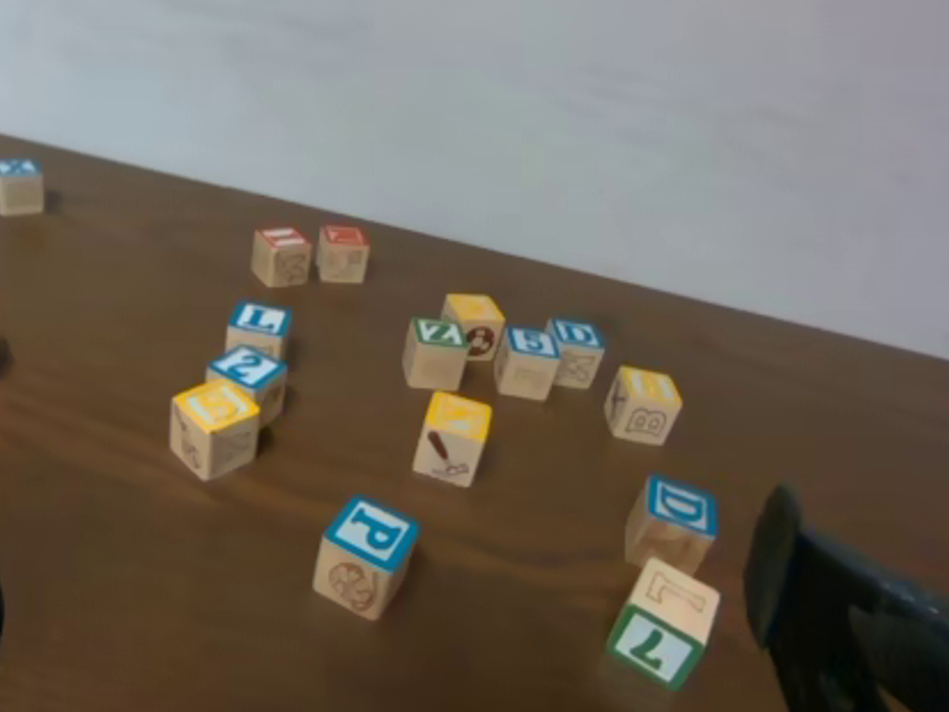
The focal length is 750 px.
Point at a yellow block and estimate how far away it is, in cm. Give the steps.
Pixel: (458, 414)
Endpoints: (431, 408), (488, 424)
Apparent size = √((488 − 431)² + (424 − 408)²) = 59 px
Real size ≈ 2.9 cm
Depth = focal length × real size ÷ apparent size = 750 × 2.9 ÷ 59 = 36.9 cm
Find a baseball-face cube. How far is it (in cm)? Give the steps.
Pixel: (214, 412)
Endpoints: (214, 382), (214, 476)
Apparent size = 476 − 382 = 94 px
Real size ≈ 4.3 cm
Depth = focal length × real size ÷ apparent size = 750 × 4.3 ÷ 94 = 34.3 cm
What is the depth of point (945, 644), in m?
0.07
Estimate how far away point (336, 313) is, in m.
0.49
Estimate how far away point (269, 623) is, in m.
0.28
